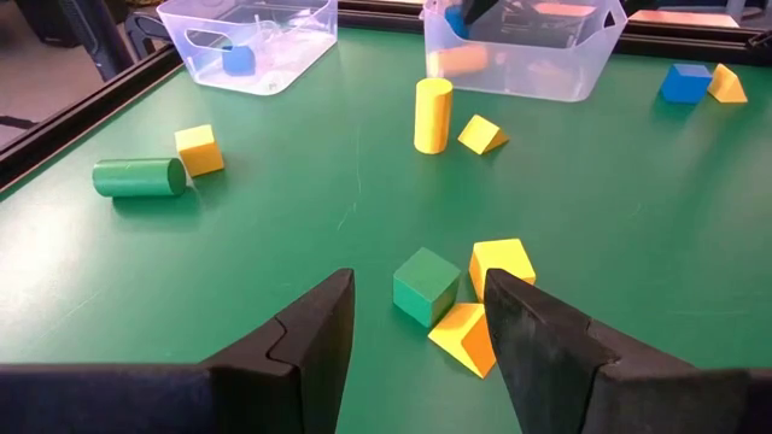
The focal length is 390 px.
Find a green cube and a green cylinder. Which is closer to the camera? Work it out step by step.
Green cube: at (425, 286), depth ~ 22.5 cm
Green cylinder: at (138, 177), depth ~ 31.2 cm
Comparison: 22.5 < 31.2
Answer: green cube
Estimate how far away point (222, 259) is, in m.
0.28
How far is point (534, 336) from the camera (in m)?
0.08
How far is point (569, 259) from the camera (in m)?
0.28
